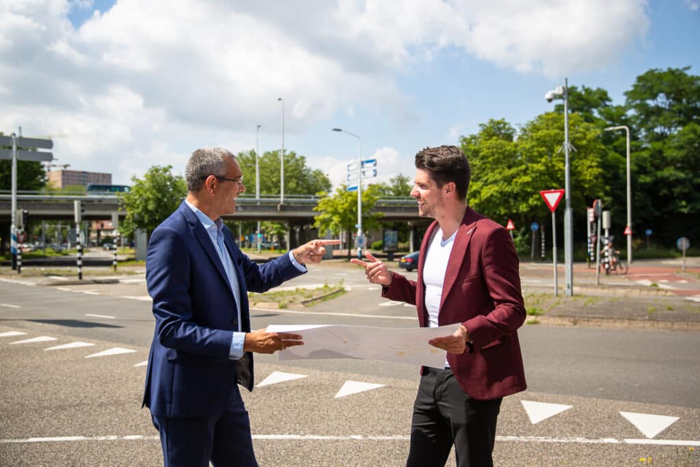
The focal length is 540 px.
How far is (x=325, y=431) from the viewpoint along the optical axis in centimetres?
446

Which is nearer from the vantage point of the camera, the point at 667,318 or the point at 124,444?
the point at 124,444

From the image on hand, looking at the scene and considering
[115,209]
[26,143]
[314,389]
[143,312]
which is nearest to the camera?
[314,389]

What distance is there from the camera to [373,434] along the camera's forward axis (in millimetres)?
4387

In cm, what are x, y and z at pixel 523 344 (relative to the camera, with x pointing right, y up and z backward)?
(271, -175, -851)

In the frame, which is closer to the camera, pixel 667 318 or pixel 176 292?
pixel 176 292

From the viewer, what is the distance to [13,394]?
5.70m

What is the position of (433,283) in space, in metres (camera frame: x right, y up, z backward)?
(0.40, -0.24, -2.57)

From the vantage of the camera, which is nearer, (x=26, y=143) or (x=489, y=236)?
(x=489, y=236)

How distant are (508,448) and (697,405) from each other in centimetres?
246

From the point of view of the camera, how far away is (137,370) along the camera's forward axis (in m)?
6.73

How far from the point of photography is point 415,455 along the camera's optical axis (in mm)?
2578

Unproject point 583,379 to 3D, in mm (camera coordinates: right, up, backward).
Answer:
(2714, -1700, -6312)

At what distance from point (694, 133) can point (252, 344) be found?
53.5m

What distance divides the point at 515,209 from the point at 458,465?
135 ft

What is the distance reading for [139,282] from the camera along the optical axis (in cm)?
2344

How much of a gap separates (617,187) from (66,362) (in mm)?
48064

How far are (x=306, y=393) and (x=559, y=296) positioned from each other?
434 inches

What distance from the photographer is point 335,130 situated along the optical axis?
124 ft

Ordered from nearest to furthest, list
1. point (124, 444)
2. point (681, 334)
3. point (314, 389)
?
point (124, 444)
point (314, 389)
point (681, 334)

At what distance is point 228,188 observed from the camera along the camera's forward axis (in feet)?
8.27

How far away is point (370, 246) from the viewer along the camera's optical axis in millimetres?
76750

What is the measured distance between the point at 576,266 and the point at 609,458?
112 ft
